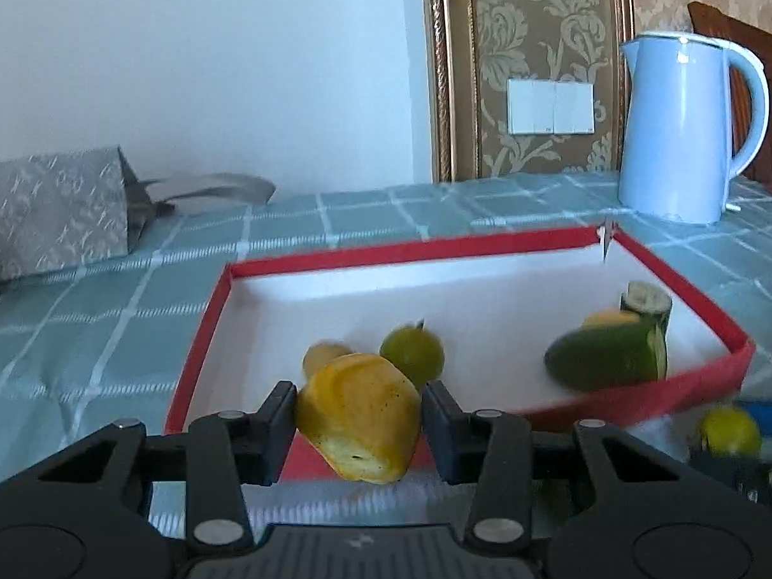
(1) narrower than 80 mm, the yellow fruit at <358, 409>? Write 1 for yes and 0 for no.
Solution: 1
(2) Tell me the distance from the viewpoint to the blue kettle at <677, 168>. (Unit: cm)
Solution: Approximately 47.2 cm.
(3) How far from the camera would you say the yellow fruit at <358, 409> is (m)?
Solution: Approximately 0.129 m.
